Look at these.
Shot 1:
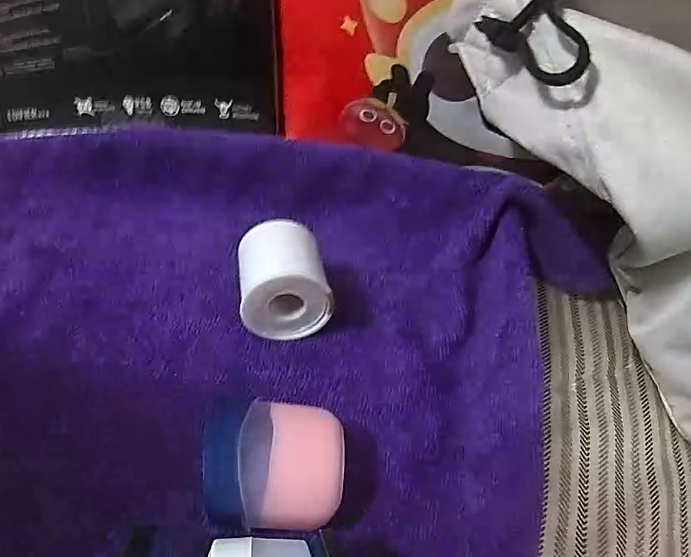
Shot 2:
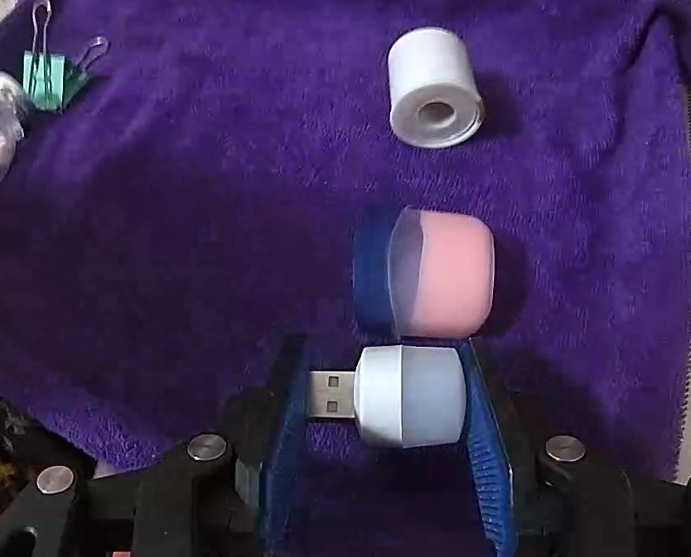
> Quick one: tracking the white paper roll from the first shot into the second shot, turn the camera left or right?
Right.
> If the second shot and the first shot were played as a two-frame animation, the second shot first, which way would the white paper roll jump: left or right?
Left.
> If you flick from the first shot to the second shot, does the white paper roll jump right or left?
Right.
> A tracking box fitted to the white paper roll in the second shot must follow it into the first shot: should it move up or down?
Down.
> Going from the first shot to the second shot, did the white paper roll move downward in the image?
No.
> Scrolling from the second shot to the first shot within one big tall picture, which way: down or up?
Up.
